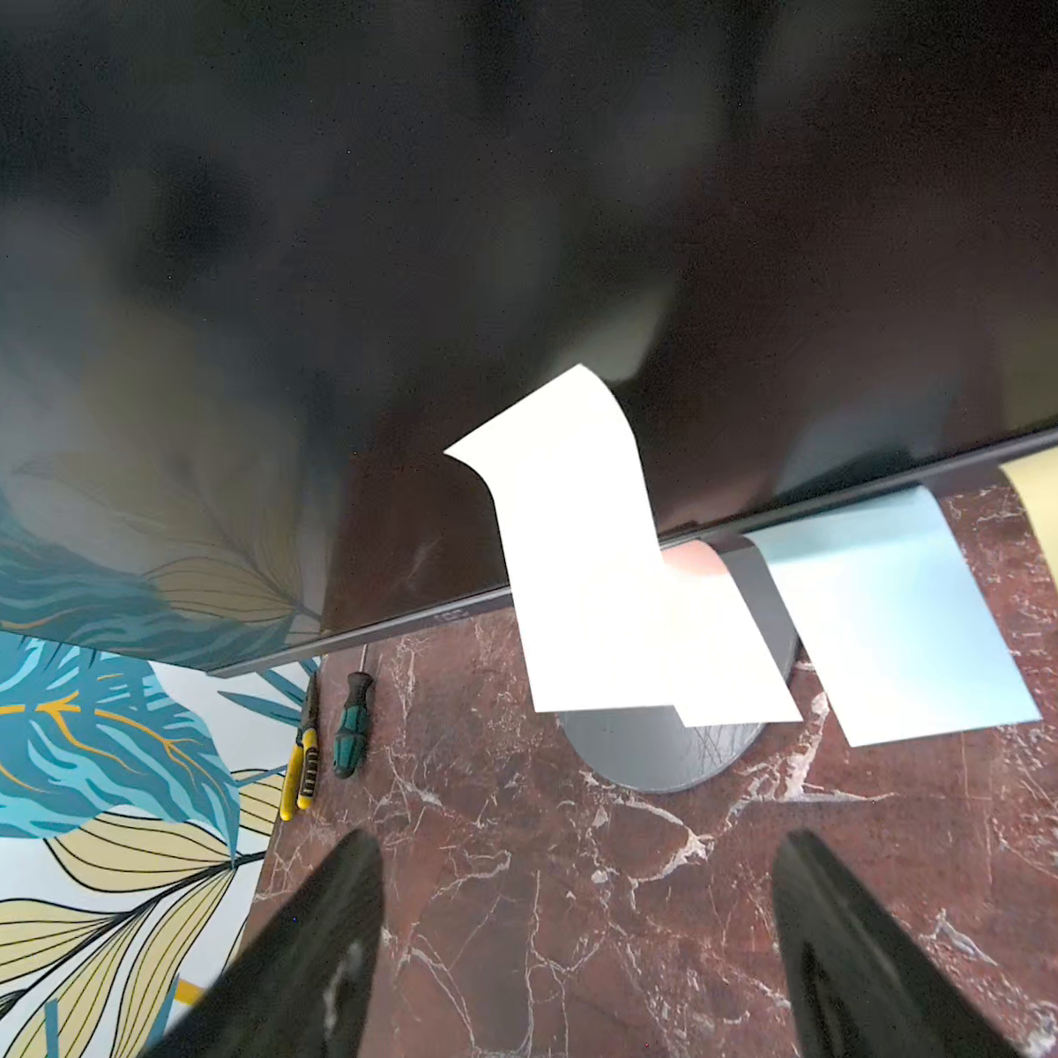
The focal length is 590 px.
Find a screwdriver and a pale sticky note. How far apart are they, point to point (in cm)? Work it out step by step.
Screwdriver: at (356, 711), depth ≈ 62.7 cm
Pale sticky note: at (874, 578), depth ≈ 17.2 cm
Difference in the image plane ≈ 36.1 cm
Depth difference = 62.7 − 17.2 = 45.5 cm
Straight-line distance = √(difference in the image plane² + depth difference²) = √(36.1² + 45.5²) = 58.1 cm
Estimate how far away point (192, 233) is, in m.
0.104
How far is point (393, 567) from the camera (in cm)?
23.9
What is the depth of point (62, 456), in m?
0.178
